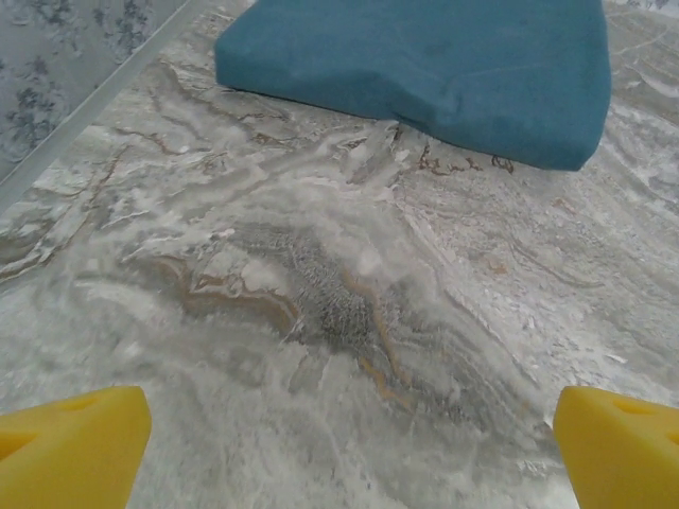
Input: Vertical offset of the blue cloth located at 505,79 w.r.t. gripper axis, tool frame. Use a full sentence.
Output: Aligning the fingers with the blue cloth located at 505,79, as seen in the wrist camera, takes a vertical move of 6.1cm up.
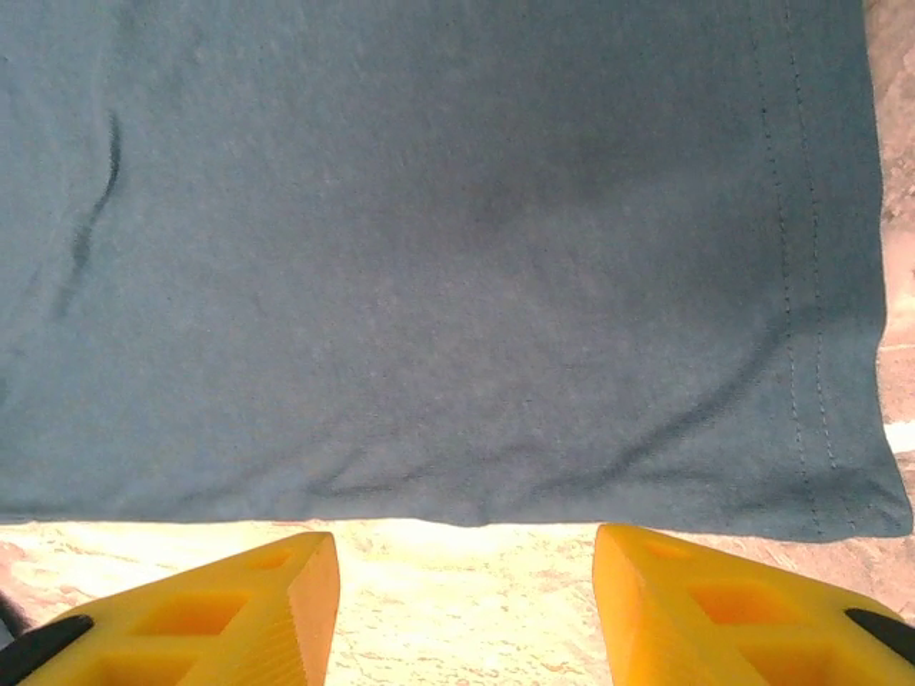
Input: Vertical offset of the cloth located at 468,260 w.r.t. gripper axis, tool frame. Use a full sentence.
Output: Aligning the fingers with the cloth located at 468,260, as seen in the wrist camera, takes a vertical move of 2.9cm up.
